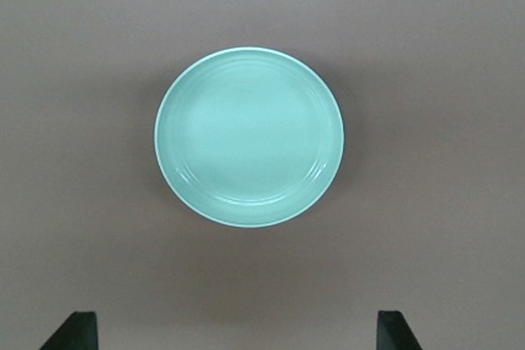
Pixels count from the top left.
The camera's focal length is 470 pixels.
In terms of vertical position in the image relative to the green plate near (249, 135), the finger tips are further down.
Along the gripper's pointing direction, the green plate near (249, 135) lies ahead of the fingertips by 353 millimeters.
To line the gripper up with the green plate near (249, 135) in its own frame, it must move 39 millimeters up.
